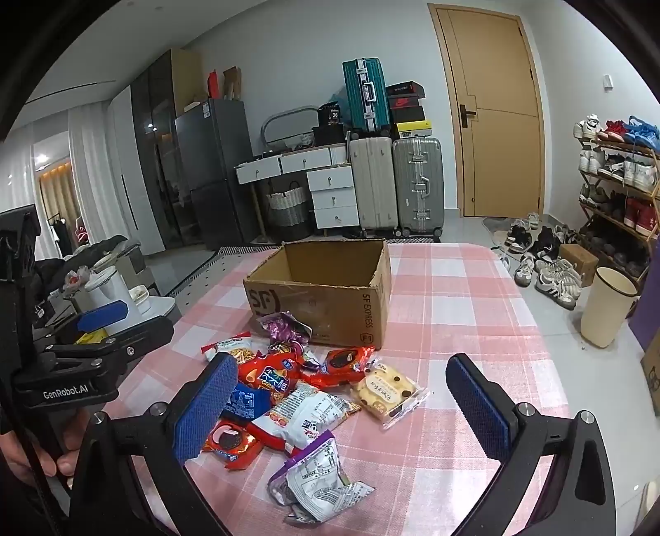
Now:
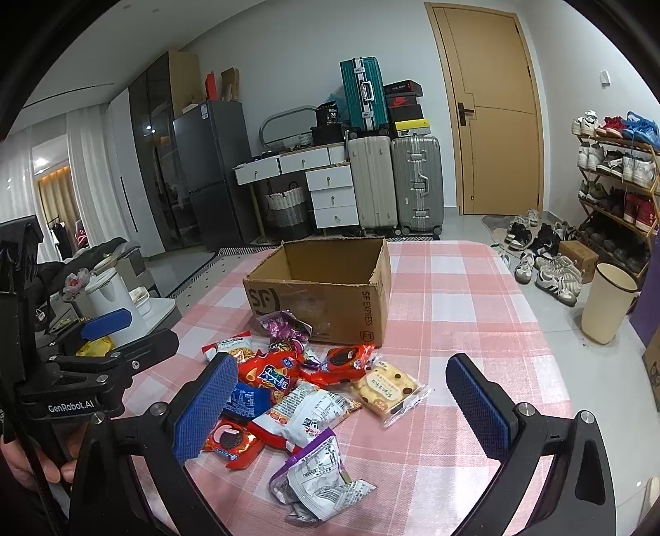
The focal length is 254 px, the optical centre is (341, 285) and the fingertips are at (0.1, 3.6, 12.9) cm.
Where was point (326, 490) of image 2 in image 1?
[325, 491]
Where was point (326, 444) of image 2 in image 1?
[325, 446]
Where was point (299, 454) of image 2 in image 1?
[298, 455]
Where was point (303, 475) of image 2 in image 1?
[302, 476]
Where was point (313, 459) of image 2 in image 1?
[312, 461]
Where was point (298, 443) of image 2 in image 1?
[297, 444]
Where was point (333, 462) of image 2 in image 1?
[332, 464]
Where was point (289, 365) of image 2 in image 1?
[289, 366]
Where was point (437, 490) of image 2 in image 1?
[436, 493]
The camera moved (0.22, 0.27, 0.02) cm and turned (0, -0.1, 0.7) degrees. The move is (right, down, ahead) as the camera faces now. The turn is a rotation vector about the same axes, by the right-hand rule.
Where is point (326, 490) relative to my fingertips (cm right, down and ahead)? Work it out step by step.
Same point in image 1: (325, 491)
Lens distortion: too large to triangulate
Depth by eye ≈ 17.1 cm
Right of the camera ≈ -1.3 cm
Down from the camera ≈ 18.2 cm
From the fingertips = (right, down, depth) − fingertips = (-1.3, 18.2, 17.1) − (0.1, 3.6, 12.9) = (-1.4, 14.6, 4.2) cm
Between the fingers? no
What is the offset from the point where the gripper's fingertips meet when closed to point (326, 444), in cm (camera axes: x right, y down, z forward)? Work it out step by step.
Same point in image 1: (325, 446)
Lens distortion: too large to triangulate
Depth by eye ≈ 20.3 cm
Right of the camera ≈ -1.5 cm
Down from the camera ≈ 14.8 cm
From the fingertips = (right, down, depth) − fingertips = (-1.5, 14.8, 20.3) − (0.1, 3.6, 12.9) = (-1.6, 11.2, 7.4) cm
Between the fingers? no
